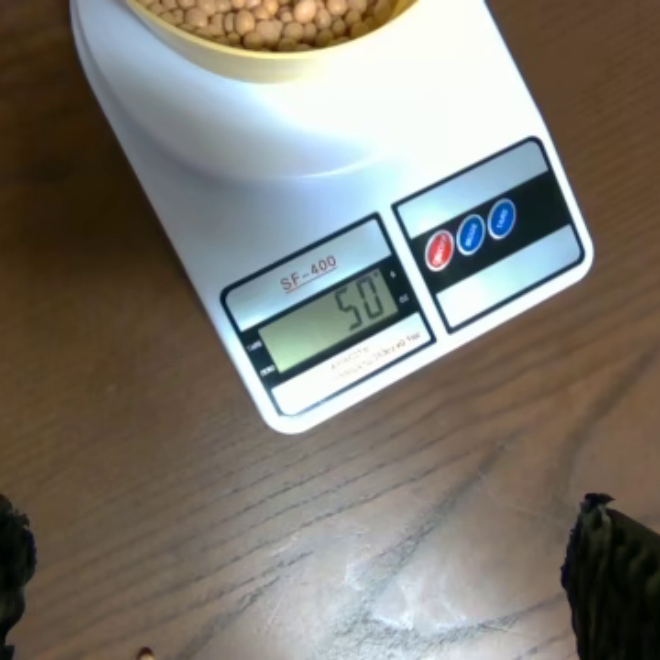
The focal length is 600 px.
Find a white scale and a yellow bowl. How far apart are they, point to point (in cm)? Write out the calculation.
White scale: at (362, 195), depth ≈ 22.3 cm
Yellow bowl: at (235, 63), depth ≈ 17.3 cm
Difference in the image plane ≈ 4.9 cm
Depth difference = 22.3 - 17.3 = 5.0 cm
Straight-line distance = √(difference in the image plane² + depth difference²) = √(4.9² + 5.0²) = 7.0 cm
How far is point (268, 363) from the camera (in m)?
0.22
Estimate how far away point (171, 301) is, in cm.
23.5
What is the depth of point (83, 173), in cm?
23.2
